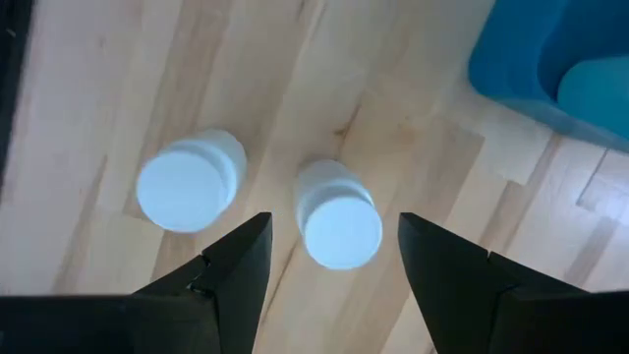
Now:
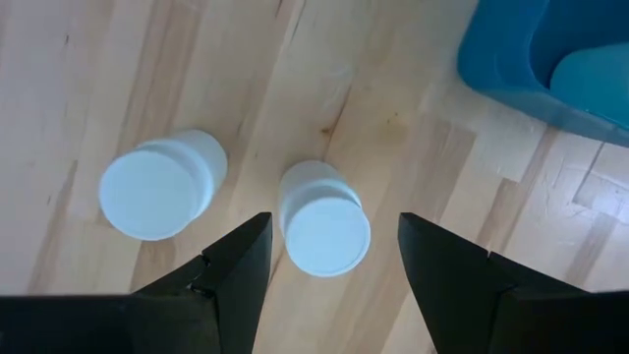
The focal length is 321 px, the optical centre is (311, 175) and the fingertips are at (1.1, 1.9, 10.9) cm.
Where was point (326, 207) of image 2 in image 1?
[341, 205]
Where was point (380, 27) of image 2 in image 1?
[395, 33]
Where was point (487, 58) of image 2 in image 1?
[497, 68]
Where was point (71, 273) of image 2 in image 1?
[98, 261]
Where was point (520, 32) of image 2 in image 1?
[528, 47]
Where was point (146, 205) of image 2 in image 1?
[179, 200]
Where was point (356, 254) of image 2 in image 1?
[370, 249]
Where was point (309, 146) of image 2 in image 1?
[323, 146]
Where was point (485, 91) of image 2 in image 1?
[494, 98]
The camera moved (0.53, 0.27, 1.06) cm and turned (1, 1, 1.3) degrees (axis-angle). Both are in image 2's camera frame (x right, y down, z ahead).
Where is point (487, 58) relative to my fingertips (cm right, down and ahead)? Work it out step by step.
In image 1: (497, 68)
Lens distortion: small
Corrected for the turn = (497, 68) rotated by (-1, -1, -1.3) degrees = (486, 71)
Disparity in y = 71 - 58 = 13 px
Pixels from centre = 71 - 175 = -104 px
Depth = (focal length * move down - pixels from centre * move ahead) / disparity = (321 * 0.27 - (-104) * 1.06) / 13 = (86.67 - (-110.24)) / 13 = 196.91 / 13 = 15.1 cm
Right of the camera = (x - centre x) * depth / focal length = (487 - 311) * 15.1 / 321 = 8.3 cm
Down from the camera = (y - centre y) * depth / focal length = (58 - 175) * 15.1 / 321 = -5.5 cm
Offset = (right, down, depth) - fingertips = (8.3, -5.5, 15.1) - (1.1, 1.9, 10.9) = (7.2, -7.4, 4.2) cm
If I closed now, would that point be between the fingertips? no
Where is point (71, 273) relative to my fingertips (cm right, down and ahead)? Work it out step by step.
In image 1: (98, 261)
Lens distortion: small
Corrected for the turn = (98, 261) rotated by (-1, -1, -1.3) degrees = (91, 273)
Disparity in x = 91 - 71 = 20 px
Pixels from centre = 91 - 311 = -220 px
Depth = (focal length * move right - pixels from centre * move ahead) / disparity = (321 * 0.53 - (-220) * 1.06) / 20 = (170.13 - (-233.2)) / 20 = 403.33 / 20 = 20.2 cm
Right of the camera ~ -15.4 cm
Down from the camera ~ 6.2 cm
Offset = (right, down, depth) - fingertips = (-15.4, 6.2, 20.2) - (1.1, 1.9, 10.9) = (-16.5, 4.3, 9.3) cm
If I closed now, would that point be between the fingertips? no
